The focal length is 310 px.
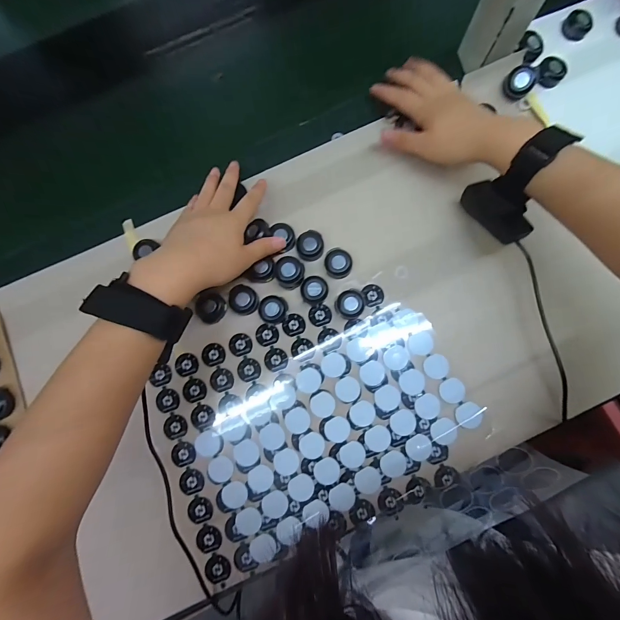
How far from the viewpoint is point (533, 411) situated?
299mm

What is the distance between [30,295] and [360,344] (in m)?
0.356

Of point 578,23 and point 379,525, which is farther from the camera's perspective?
point 578,23

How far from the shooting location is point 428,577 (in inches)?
7.27

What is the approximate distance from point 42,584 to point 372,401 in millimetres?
256

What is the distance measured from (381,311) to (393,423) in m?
0.112

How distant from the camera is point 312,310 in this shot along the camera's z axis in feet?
1.068

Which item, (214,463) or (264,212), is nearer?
(214,463)

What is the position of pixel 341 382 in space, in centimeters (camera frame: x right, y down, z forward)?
(3.3, 7.4, 31.2)

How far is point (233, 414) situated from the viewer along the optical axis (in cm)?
31.3

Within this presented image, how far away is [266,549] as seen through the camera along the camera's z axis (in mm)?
292

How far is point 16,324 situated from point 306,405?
1.057 ft

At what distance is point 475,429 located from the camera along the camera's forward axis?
0.296 m

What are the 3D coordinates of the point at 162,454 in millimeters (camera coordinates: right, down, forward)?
(-144, 144, 310)

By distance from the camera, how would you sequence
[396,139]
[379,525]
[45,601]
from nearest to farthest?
1. [45,601]
2. [379,525]
3. [396,139]

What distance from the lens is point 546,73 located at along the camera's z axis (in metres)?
0.337

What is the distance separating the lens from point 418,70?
33.2 centimetres

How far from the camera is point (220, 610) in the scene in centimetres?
28.5

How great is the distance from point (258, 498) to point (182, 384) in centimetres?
13.5

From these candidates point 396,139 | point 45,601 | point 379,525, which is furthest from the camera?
point 396,139

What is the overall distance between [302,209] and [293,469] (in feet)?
0.901

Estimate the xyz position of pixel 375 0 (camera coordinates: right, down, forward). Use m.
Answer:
(0.115, -0.535, 0.549)

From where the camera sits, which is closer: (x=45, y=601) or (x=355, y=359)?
(x=45, y=601)
